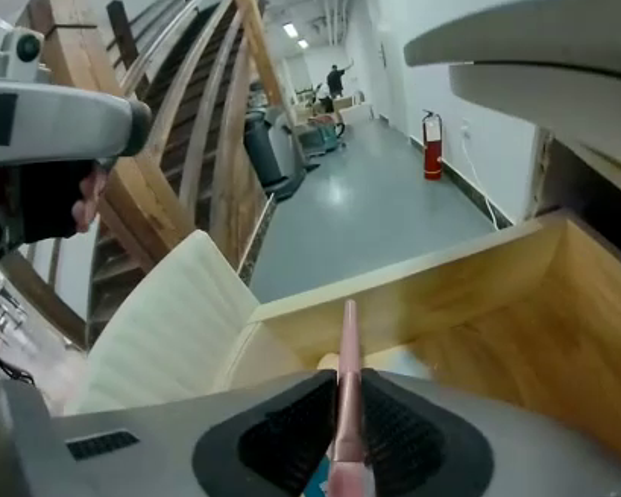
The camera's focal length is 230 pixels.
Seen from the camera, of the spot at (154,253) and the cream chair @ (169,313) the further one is the spot at (154,253).
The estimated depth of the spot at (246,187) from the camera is 1.5 m.
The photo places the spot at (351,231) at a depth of 1.4 m.
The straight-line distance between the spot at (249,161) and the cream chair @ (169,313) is 1.7 m.
